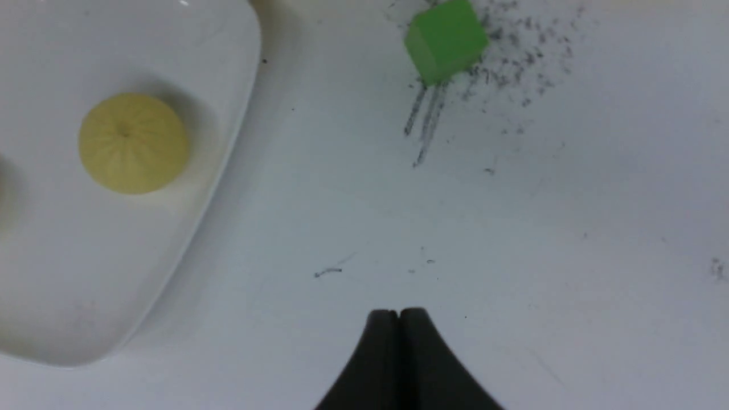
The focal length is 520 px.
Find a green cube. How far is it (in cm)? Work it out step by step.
Position in the image: (446, 40)
Endpoints: (411, 58), (479, 23)
Size in pixels = √((479 − 411)² + (58 − 23)²) = 76 px
Actual size ≈ 4.6 cm
Depth = focal length × actual size / size in pixels = 520 × 4.6 / 76 = 31.5 cm
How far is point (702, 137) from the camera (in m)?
0.341
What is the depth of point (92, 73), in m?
0.309
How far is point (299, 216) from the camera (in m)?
0.311
